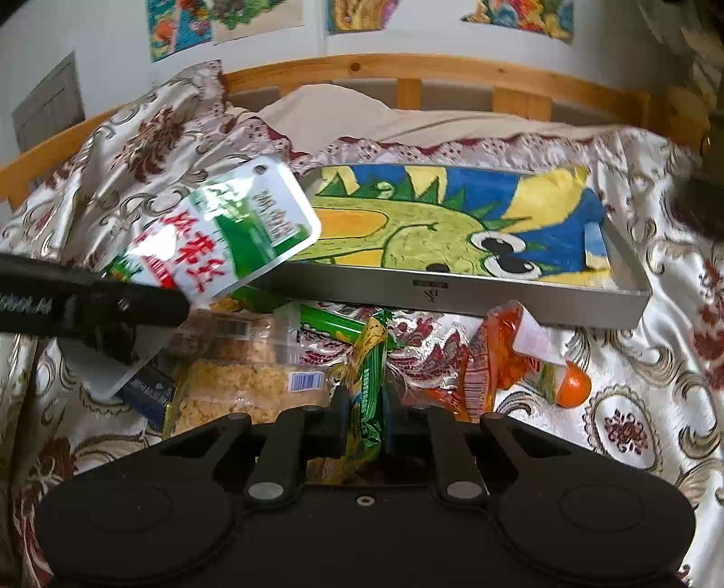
Q: Where in the image can you see a cracker pack?
A: 244,389
Q: Where in the image can you see a green bar?
A: 330,321
Q: Which is farther out, the orange packet or the spot at pixel 134,517? Tell me briefly.
A: The orange packet is more distant.
